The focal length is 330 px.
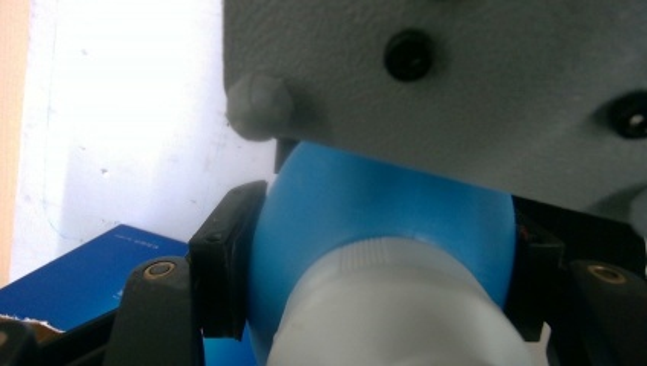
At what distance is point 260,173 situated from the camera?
1.157ft

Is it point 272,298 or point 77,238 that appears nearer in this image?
point 272,298

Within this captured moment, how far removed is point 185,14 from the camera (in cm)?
31.5

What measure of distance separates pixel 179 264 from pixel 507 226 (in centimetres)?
7.8

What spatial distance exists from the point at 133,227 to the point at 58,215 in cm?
8.9

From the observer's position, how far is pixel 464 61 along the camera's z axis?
4.5cm

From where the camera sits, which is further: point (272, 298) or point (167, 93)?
point (167, 93)

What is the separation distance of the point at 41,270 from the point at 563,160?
361mm

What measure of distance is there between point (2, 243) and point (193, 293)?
0.478 meters

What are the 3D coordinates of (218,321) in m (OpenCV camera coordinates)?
(-0.025, 0.033, 0.080)

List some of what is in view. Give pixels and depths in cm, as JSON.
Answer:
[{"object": "blue shoulder", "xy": [382, 206], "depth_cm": 7.2}]

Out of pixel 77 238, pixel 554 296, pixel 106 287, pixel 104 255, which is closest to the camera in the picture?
pixel 554 296

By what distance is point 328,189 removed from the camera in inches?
2.99

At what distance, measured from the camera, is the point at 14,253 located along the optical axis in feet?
1.284

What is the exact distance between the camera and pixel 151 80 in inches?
13.08

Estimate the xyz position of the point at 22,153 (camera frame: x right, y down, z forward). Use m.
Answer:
(-0.329, -0.033, 0.358)

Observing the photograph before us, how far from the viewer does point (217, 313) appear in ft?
0.261

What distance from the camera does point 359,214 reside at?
7.2 cm
